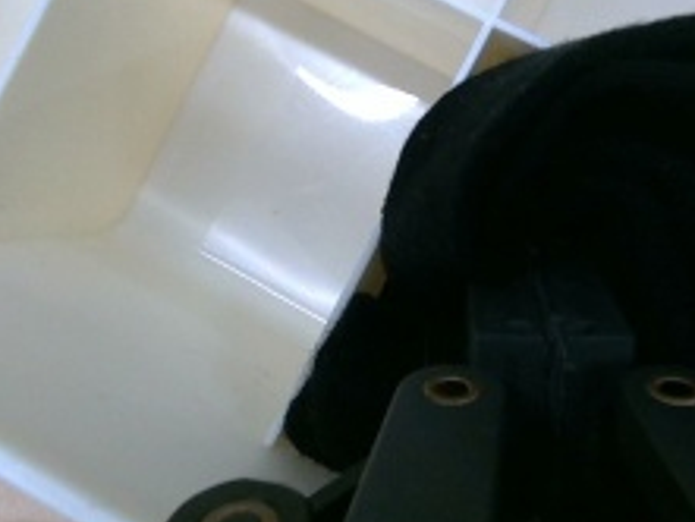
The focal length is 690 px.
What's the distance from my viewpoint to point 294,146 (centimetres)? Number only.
14.2
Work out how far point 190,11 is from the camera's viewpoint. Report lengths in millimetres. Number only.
132
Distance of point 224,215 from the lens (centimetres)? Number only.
14.6
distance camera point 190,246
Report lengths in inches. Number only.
5.8
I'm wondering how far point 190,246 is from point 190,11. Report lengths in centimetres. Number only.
4.6
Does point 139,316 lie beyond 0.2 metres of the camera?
no
